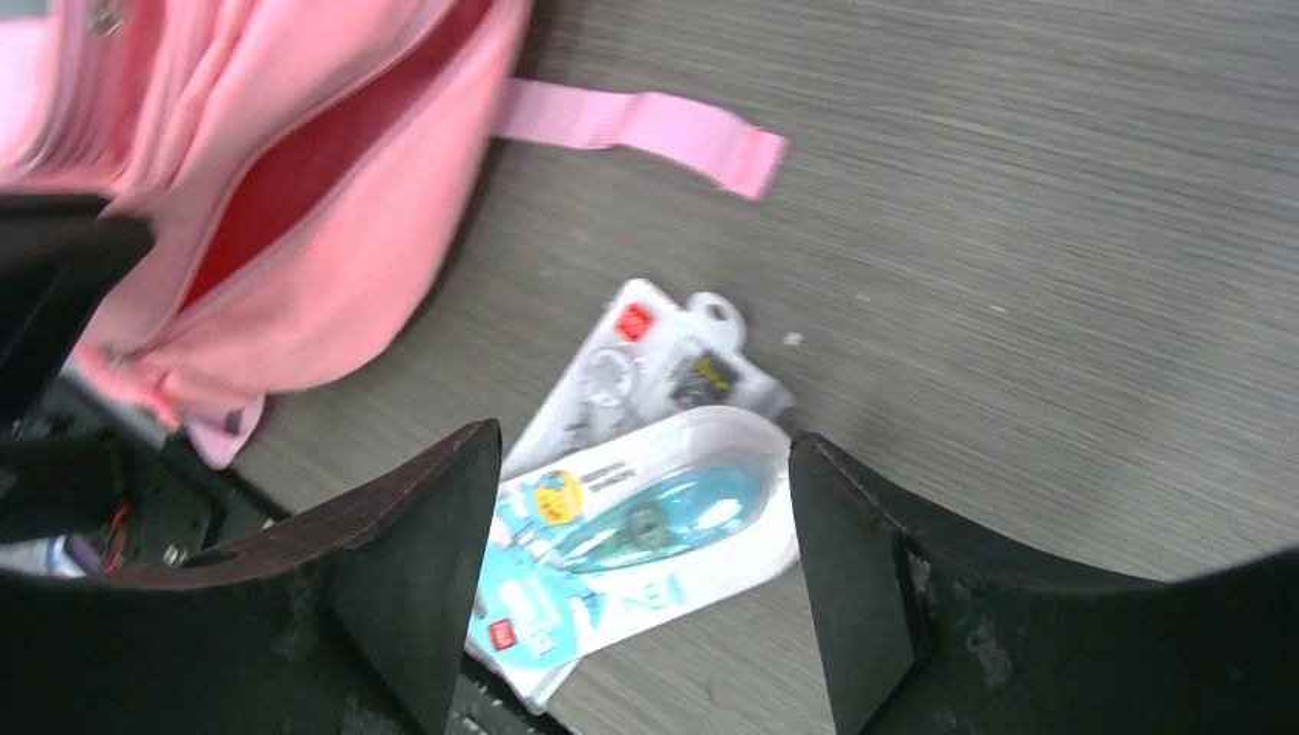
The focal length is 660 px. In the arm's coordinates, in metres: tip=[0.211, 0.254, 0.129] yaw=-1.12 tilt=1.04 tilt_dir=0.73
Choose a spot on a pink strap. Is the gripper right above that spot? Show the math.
Pink strap: pixel (679, 129)
Spot straight below the gripper: (765, 442)
Offset right in the picture ~ -0.035 m
Offset up in the picture ~ 0.128 m
Picture right, in the arm's axes = (cos(yaw), sin(yaw)) = (cos(-1.12), sin(-1.12)) = (0.436, -0.900)
Picture up, in the arm's axes = (-sin(yaw), cos(yaw)) = (0.900, 0.436)
Move = offset right * picture right + offset up * picture up = -0.035 * (0.436, -0.900) + 0.128 * (0.900, 0.436) = (0.100, 0.087) m
Target = tip + move = (0.211, 0.254) + (0.100, 0.087) = (0.311, 0.341) m
Length of the move = sqrt(0.100**2 + 0.087**2) = 0.133 m
Lined up (within 0.02 m)? 0.133 >= 0.02, so no
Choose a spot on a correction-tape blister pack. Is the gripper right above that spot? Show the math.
Correction-tape blister pack: pixel (660, 363)
Spot straight below the gripper: (765, 442)
Offset right in the picture ~ -0.044 m
Offset up in the picture ~ 0.031 m
Picture right, in the arm's axes = (cos(yaw), sin(yaw)) = (cos(-1.12), sin(-1.12)) = (0.436, -0.900)
Picture up, in the arm's axes = (-sin(yaw), cos(yaw)) = (0.900, 0.436)
Move = offset right * picture right + offset up * picture up = -0.044 * (0.436, -0.900) + 0.031 * (0.900, 0.436) = (0.009, 0.053) m
Target = tip + move = (0.211, 0.254) + (0.009, 0.053) = (0.220, 0.307) m
Length of the move = sqrt(0.009**2 + 0.053**2) = 0.054 m
Lined up (within 0.02 m)? 0.054 >= 0.02, so no
